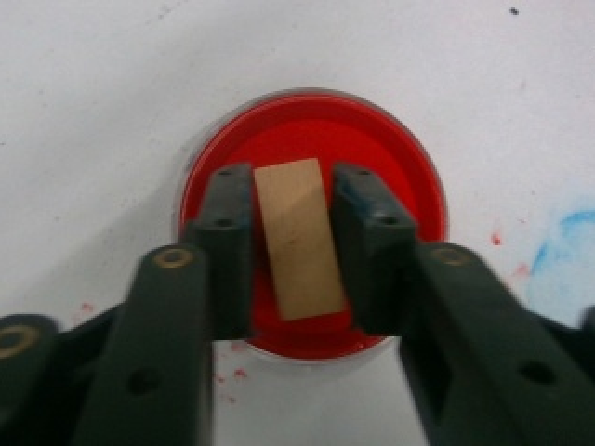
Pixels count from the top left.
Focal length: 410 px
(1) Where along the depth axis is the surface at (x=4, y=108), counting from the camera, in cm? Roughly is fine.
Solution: 12 cm
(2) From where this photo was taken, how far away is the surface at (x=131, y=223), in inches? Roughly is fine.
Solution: 5 in
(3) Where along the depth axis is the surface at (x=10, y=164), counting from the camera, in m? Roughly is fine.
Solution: 0.12 m
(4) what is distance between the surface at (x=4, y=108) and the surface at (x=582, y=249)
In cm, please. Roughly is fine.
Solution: 19 cm
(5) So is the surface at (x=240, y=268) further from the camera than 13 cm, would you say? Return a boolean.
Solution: false
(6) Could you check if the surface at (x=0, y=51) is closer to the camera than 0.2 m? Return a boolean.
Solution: true
